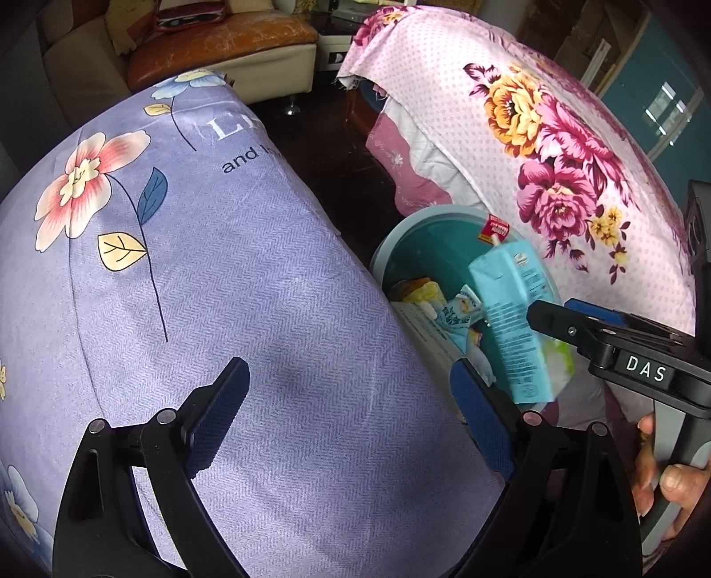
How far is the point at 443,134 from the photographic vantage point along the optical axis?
38.2cm

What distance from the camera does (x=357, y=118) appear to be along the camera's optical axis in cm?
67.4

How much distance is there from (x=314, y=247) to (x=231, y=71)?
846 millimetres

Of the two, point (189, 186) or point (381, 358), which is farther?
point (189, 186)

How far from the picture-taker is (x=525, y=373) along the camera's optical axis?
0.161 metres

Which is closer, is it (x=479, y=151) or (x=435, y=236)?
(x=435, y=236)

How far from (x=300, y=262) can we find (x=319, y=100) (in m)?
1.211

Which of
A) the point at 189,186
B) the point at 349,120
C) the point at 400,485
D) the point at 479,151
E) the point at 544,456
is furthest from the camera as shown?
the point at 349,120

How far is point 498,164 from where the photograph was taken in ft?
1.072

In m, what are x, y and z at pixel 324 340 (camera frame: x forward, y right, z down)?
(0.142, -0.012, 0.027)

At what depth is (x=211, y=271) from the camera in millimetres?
146

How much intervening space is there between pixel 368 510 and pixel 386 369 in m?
0.081

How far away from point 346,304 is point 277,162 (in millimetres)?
122

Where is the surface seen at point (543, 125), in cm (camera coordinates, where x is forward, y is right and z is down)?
(24.1, 25.8, -21.5)

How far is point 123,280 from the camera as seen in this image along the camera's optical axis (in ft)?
0.438

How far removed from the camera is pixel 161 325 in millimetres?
130

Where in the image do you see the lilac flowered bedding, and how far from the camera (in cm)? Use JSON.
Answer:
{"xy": [222, 285], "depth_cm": 14.5}

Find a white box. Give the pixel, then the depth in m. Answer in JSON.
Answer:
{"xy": [427, 325], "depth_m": 0.269}

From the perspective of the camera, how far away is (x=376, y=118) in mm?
589
